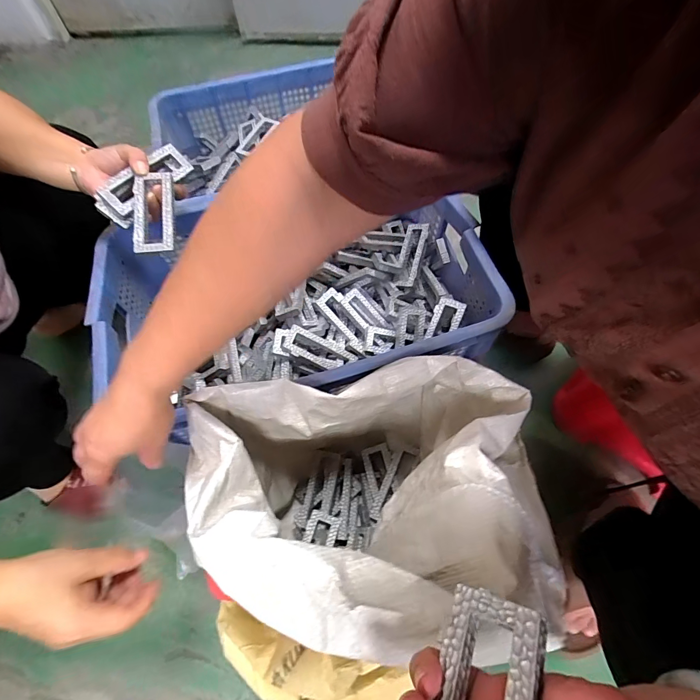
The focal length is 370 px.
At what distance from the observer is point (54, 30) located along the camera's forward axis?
1179 millimetres

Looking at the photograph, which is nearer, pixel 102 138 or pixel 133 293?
pixel 133 293

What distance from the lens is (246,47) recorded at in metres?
1.390

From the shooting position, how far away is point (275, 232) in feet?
0.834

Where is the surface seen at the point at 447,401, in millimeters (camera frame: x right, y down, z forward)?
(117, 62, 449)

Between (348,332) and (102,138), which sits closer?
(348,332)

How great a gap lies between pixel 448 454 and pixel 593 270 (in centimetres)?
18.5

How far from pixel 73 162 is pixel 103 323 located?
196 mm

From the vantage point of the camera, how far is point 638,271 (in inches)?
7.54

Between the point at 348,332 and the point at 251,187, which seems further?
the point at 348,332

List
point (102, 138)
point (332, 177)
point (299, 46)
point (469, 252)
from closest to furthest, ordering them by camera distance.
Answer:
point (332, 177)
point (469, 252)
point (102, 138)
point (299, 46)

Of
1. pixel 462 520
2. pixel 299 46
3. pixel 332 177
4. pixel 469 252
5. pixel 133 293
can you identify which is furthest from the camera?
pixel 299 46

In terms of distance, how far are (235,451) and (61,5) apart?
5.280 feet

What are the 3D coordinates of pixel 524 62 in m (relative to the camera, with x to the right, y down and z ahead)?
(0.075, -0.124, 0.160)

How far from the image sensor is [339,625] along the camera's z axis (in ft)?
0.748

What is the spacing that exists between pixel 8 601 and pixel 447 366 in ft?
1.375

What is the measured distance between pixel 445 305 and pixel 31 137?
576 mm

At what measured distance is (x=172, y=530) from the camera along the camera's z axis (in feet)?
1.369

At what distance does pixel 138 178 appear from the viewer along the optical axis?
439 mm

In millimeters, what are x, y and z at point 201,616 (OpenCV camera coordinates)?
(-224, 402, 563)

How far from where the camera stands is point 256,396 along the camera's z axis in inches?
15.84

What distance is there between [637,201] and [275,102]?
80.8 centimetres

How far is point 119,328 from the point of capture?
0.587 metres
